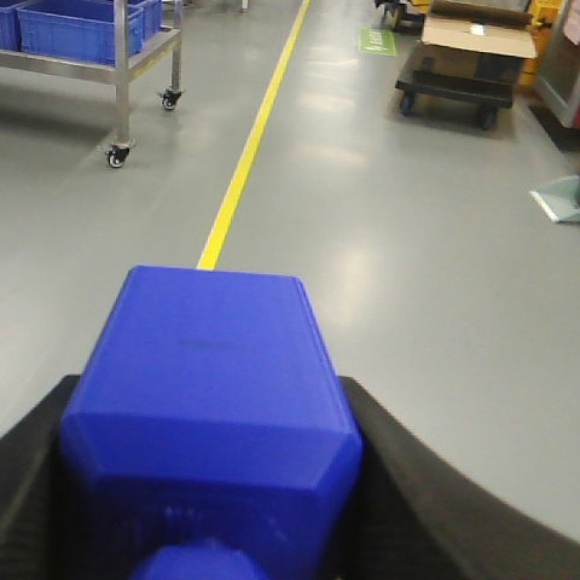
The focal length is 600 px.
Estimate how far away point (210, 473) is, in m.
0.086
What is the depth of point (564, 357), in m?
1.709
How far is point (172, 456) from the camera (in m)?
0.089
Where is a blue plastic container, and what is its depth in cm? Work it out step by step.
Position in the image: (209, 428)
Opposite edges: (62, 421), (355, 425)
Size in the image = sqrt((355 - 62)^2 + (425 - 421)^2) = 293 px
Actual size ≈ 4.6 cm
Distance = focal length * actual size / size in the image = 600 * 4.6 / 293 = 9.4 cm
